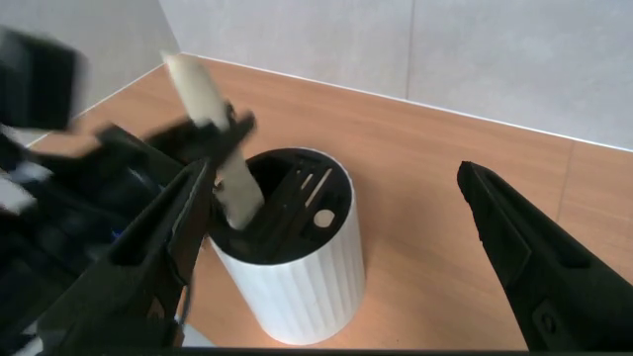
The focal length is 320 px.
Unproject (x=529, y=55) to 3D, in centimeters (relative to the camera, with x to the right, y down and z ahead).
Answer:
(37.3, -20.7, 55.7)

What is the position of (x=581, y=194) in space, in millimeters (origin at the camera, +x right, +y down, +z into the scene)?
(436, 32, 523)

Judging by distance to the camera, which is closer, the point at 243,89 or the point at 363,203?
the point at 363,203

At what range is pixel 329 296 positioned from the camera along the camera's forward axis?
0.33 metres

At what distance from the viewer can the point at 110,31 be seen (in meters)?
0.90

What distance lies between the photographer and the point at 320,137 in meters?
0.71

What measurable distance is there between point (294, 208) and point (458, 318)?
10.81 inches

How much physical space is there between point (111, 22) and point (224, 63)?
0.32m

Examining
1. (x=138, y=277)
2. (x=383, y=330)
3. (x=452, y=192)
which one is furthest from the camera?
(x=452, y=192)

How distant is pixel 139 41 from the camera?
96.9cm

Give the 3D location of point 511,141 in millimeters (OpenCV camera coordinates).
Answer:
(387, -65, 631)

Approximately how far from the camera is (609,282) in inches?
2.71

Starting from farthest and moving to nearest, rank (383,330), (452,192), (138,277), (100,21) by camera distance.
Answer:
(100,21)
(452,192)
(383,330)
(138,277)

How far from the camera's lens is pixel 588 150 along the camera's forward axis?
23.22 inches

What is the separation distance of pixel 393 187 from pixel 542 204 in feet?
0.78

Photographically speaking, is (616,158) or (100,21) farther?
(100,21)

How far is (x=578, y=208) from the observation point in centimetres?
50.6

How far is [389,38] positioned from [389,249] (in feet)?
1.44

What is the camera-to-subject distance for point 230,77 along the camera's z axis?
0.95m

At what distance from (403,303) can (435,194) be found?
20.9 cm

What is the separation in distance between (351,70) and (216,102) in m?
0.59

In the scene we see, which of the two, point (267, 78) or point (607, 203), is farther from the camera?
point (267, 78)

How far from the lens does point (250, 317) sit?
0.45m
